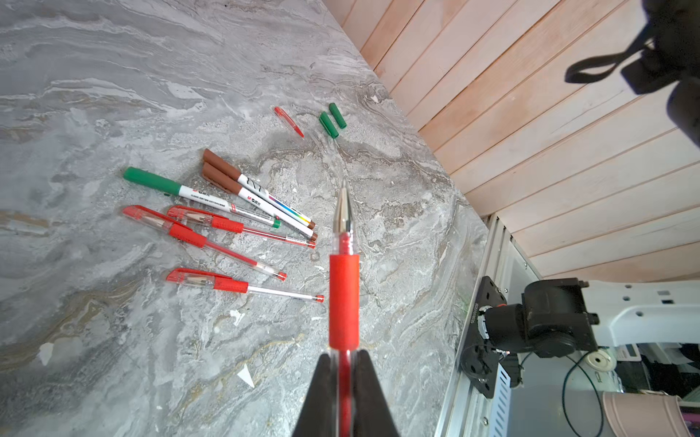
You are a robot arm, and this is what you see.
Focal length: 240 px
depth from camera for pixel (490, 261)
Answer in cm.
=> 53.7 cm
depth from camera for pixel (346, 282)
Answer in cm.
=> 8.8 cm
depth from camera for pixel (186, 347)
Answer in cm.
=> 20.2 cm
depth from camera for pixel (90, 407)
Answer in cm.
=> 16.4 cm
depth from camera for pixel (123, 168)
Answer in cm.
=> 22.3 cm
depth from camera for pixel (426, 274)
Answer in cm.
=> 40.4 cm
